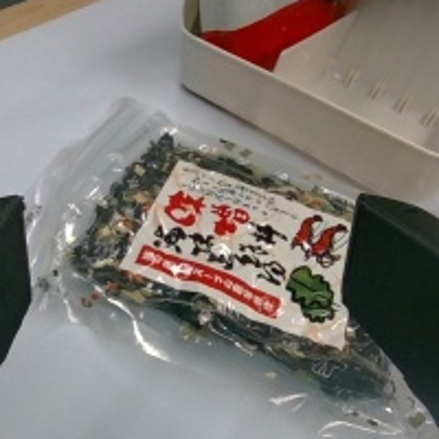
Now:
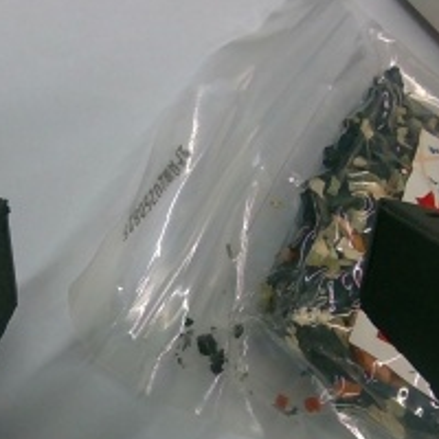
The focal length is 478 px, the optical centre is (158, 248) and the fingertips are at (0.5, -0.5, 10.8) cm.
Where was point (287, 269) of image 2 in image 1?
[83, 243]
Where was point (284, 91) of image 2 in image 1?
[91, 163]
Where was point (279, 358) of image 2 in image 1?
[79, 281]
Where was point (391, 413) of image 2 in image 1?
[139, 293]
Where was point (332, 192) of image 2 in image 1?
[113, 204]
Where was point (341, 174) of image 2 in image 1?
[119, 194]
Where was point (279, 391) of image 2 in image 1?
[81, 296]
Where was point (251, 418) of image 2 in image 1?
[72, 314]
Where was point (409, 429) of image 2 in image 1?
[149, 298]
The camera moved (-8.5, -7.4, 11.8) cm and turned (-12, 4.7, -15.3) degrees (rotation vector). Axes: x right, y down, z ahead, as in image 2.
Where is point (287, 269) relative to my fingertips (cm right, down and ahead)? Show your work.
In image 1: (83, 243)
Lens distortion: small
Corrected for the turn = (83, 243) rotated by (12, -4.7, 15.3) degrees = (58, 115)
Parallax in x = 58 - 287 = -229 px
Pixels from centre = 58 - 158 = -100 px
Depth = (focal length * move right - pixels from centre * move ahead) / parallax = (478 * (-8.5) - (-100) * 11.8) / (-229) = (-4063 - (-1180)) / (-229) = -2883 / (-229) = 12.6 cm
Right of the camera = (x - centre x) * depth / focal length = (287 - 158) * 12.6 / 478 = 3.4 cm
Down from the camera = (y - centre y) * depth / focal length = (269 - 248) * 12.6 / 478 = 0.6 cm
From the fingertips = (right, down, depth) - fingertips = (3.4, 0.6, 12.6) - (0.5, -0.5, 10.8) = (2.9, 1.1, 1.8) cm
Is that point where the fingertips would close? maybe
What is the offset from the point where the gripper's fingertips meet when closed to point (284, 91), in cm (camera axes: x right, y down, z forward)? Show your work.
In image 1: (91, 163)
Lens distortion: small
Corrected for the turn = (91, 163) rotated by (12, -4.7, 15.3) degrees = (86, 31)
Parallax in x = 86 - 284 = -198 px
Pixels from centre = 86 - 158 = -72 px
Depth = (focal length * move right - pixels from centre * move ahead) / parallax = (478 * (-8.5) - (-72) * 11.8) / (-198) = (-4063 - (-849.6)) / (-198) = -3213.4 / (-198) = 16.2 cm
Right of the camera = (x - centre x) * depth / focal length = (284 - 158) * 16.2 / 478 = 4.3 cm
Down from the camera = (y - centre y) * depth / focal length = (91 - 248) * 16.2 / 478 = -5.3 cm
From the fingertips = (right, down, depth) - fingertips = (4.3, -5.3, 16.2) - (0.5, -0.5, 10.8) = (3.8, -4.8, 5.4) cm
Is that point where the fingertips would close? no
